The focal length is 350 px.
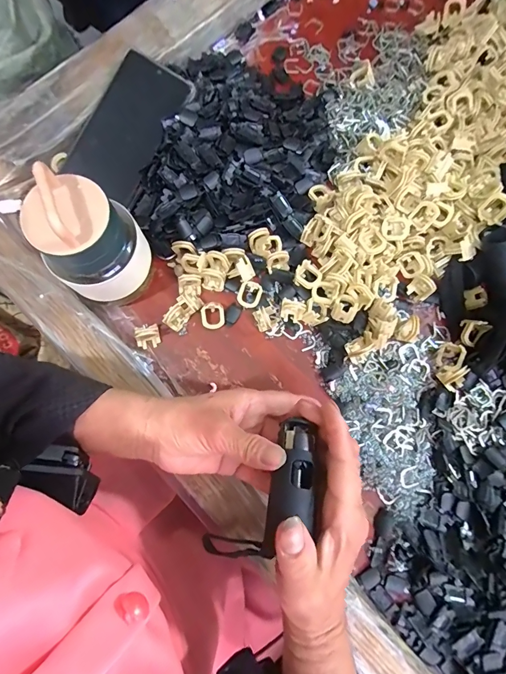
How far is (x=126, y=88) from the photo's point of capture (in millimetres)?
339

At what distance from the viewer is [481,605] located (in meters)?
0.287

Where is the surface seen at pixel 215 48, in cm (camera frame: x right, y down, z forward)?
(-4.1, -31.7, 38.3)

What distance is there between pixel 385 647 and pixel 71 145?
52.3 cm

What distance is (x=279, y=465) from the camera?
0.729 feet

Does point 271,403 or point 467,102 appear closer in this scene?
point 271,403

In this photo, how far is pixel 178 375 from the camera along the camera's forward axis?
33.0cm

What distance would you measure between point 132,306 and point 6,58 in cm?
31.2

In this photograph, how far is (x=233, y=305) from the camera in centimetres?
34.5

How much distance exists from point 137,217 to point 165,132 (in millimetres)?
84

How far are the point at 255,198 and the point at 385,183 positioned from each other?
5.17 inches

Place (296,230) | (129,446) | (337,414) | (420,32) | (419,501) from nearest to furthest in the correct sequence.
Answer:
(337,414) → (129,446) → (419,501) → (296,230) → (420,32)

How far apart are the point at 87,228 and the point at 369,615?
0.369m

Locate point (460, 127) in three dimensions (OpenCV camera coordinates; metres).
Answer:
(0.213, -0.216, 0.360)

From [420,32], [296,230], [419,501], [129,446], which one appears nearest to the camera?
[129,446]

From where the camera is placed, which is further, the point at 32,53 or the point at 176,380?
the point at 32,53

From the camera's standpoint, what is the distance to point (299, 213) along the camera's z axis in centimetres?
35.5

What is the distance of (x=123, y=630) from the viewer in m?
0.163

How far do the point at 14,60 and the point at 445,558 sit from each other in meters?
0.648

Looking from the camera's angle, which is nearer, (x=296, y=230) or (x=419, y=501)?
(x=419, y=501)

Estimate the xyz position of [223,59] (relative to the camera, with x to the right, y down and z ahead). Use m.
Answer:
(-0.032, -0.301, 0.380)

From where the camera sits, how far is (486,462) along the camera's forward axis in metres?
0.310

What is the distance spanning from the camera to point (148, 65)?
1.107ft
